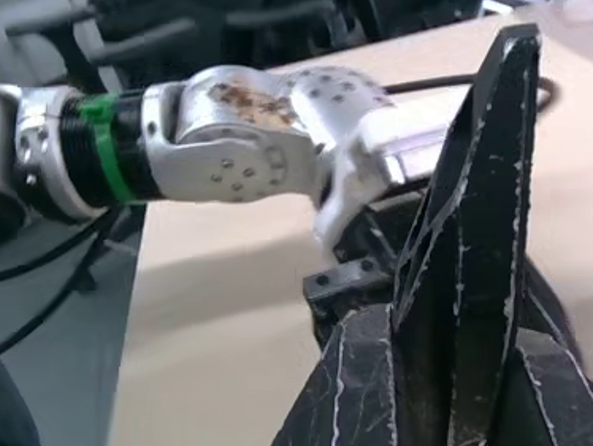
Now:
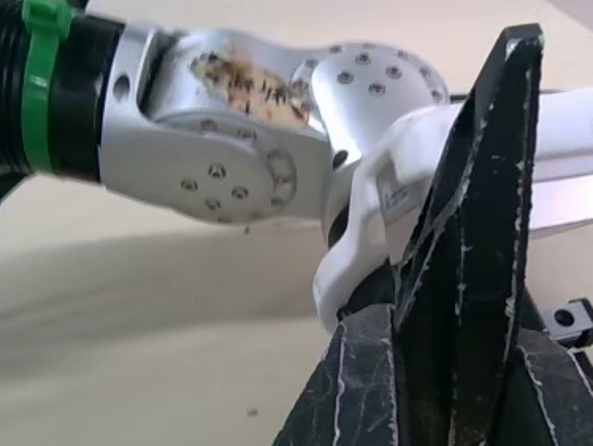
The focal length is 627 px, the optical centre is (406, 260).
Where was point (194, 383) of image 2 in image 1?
hidden
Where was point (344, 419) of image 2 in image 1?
on the gripper
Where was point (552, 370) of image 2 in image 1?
on the gripper
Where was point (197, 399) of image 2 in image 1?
hidden
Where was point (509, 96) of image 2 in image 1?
on the gripper
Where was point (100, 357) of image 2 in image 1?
[227, 398]
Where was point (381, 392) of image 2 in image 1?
on the gripper
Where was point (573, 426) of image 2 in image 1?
on the gripper
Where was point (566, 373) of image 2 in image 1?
on the gripper
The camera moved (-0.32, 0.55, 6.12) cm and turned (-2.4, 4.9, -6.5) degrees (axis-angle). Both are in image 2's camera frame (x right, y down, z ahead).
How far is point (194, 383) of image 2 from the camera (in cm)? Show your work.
In image 1: hidden, so can't triangulate
Depth ≈ 21.9 cm
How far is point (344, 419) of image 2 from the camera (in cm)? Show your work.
In image 1: it moves with the camera, so can't triangulate
Depth ≈ 6.5 cm
